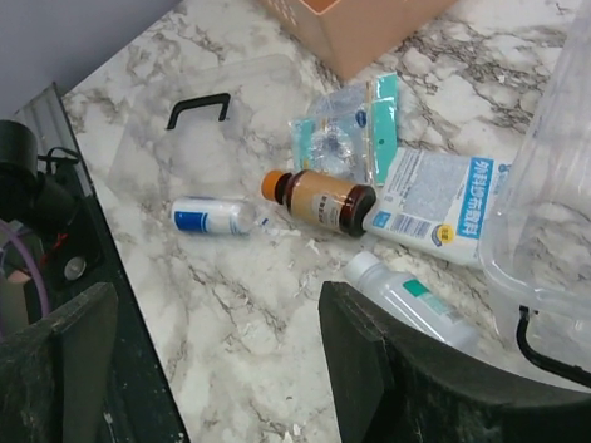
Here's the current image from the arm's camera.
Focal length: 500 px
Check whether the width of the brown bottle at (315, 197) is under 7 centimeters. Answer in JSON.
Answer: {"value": true}
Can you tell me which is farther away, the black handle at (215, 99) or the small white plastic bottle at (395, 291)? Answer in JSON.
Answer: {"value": "black handle"}
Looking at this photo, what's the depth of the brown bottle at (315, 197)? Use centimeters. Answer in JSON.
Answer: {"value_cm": 40.9}
